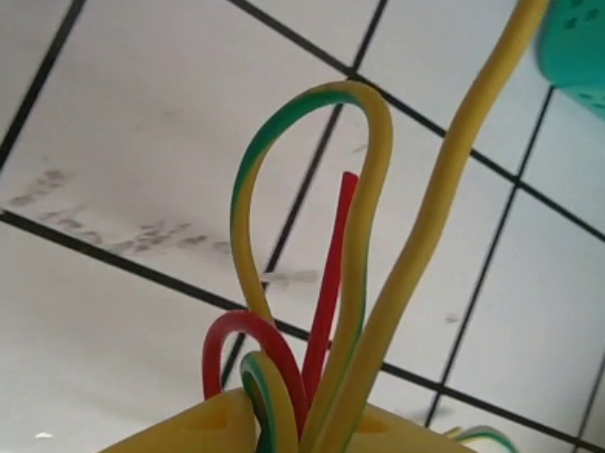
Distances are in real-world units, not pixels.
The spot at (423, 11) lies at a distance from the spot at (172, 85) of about 11 cm.
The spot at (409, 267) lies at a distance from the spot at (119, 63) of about 15 cm.
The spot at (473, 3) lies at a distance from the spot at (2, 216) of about 21 cm.
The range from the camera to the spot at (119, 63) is 20 cm.
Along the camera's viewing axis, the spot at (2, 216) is 18 cm out.
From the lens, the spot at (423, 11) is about 25 cm away.
